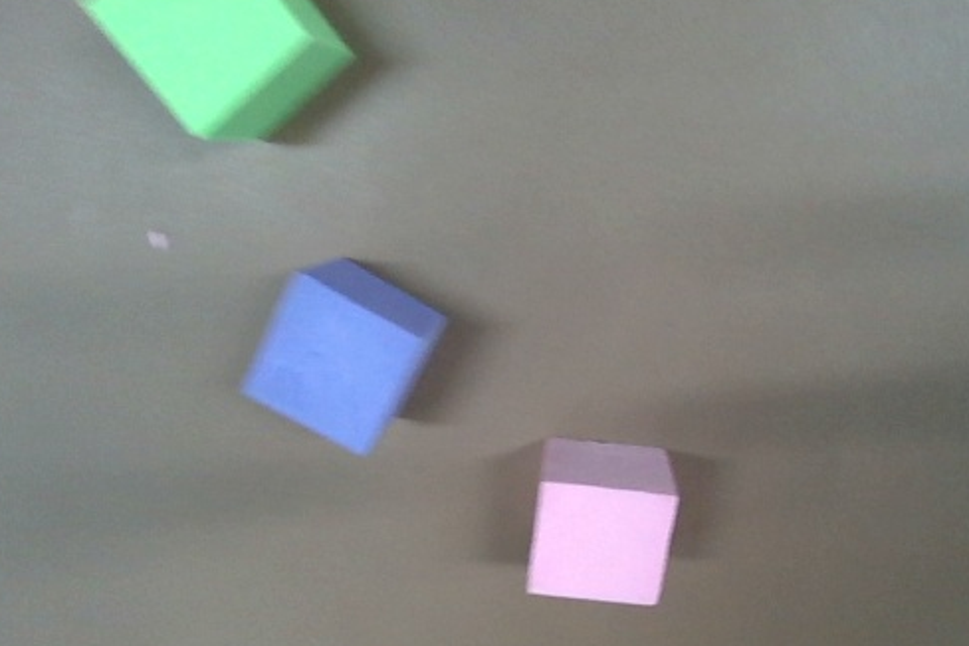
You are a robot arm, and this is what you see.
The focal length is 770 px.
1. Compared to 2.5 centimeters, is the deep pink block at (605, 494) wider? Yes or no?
yes
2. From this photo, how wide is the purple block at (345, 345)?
Somewhere near 6.4 centimeters.
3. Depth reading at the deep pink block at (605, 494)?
Estimated at 34.1 centimeters.
